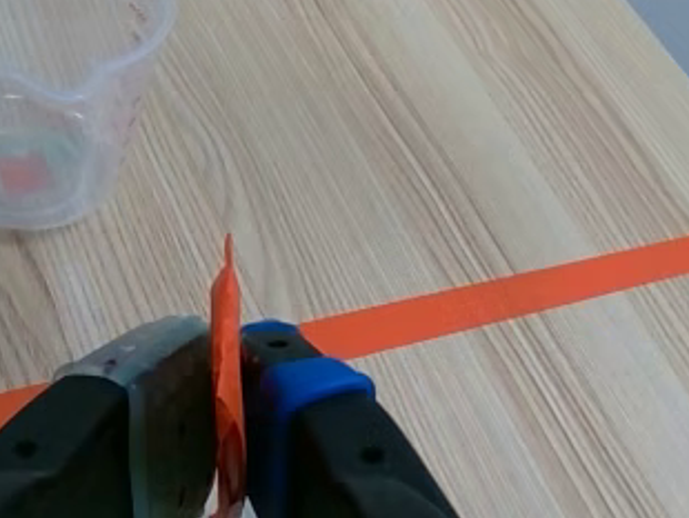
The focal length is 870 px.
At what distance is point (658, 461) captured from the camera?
1.164ft

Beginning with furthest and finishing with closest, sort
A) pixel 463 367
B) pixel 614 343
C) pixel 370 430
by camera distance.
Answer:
pixel 614 343 > pixel 463 367 > pixel 370 430

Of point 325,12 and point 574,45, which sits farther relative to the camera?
point 574,45

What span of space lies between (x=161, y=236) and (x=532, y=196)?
184mm

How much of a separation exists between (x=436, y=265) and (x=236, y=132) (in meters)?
0.106

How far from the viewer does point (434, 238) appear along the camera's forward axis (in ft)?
1.280

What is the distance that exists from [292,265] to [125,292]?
0.228ft

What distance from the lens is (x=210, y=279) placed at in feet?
1.112

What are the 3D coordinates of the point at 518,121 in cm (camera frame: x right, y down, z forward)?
(8.9, -7.0, 45.8)

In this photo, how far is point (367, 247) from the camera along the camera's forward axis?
37.5 cm

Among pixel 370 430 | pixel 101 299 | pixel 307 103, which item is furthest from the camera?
pixel 307 103

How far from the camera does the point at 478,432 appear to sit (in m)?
0.336

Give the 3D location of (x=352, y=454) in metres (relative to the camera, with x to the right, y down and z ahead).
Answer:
(0.001, 0.020, 0.089)

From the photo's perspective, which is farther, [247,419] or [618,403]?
[618,403]

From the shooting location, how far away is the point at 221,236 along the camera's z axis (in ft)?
1.158

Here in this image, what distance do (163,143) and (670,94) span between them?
12.00 inches

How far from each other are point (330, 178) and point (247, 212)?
0.151ft

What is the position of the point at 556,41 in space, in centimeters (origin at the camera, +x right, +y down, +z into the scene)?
(12.0, -12.3, 51.2)

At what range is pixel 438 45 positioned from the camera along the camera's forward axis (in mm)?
475

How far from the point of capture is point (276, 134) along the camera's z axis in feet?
1.305

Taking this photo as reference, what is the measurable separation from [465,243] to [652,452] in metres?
0.119

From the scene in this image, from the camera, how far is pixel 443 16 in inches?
19.36

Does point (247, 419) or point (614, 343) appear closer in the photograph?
point (247, 419)
